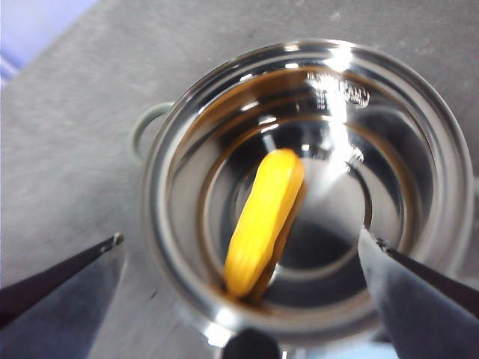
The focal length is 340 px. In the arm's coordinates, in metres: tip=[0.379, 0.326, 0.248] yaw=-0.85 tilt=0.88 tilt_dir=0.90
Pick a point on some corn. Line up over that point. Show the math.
Corn: at (263, 221)
Spot straight below the gripper: (287, 307)
Gap right in the image: about -0.015 m
Gap up in the image: about 0.065 m
Image right, in the arm's axes = (cos(yaw), sin(yaw)) = (cos(-0.85), sin(-0.85)) = (0.660, -0.751)
Image up, in the arm's axes = (-sin(yaw), cos(yaw)) = (0.751, 0.660)
Move = gap right * image right + gap up * image up = -0.015 * (0.660, -0.751) + 0.065 * (0.751, 0.660) = (0.039, 0.054) m
New position = tip + move = (0.379, 0.326) + (0.039, 0.054) = (0.418, 0.380) m
Length of the move = sqrt(0.039^2 + 0.054^2) = 0.067 m
Lined up already (within 0.02 m)? 0.067 >= 0.02, so no
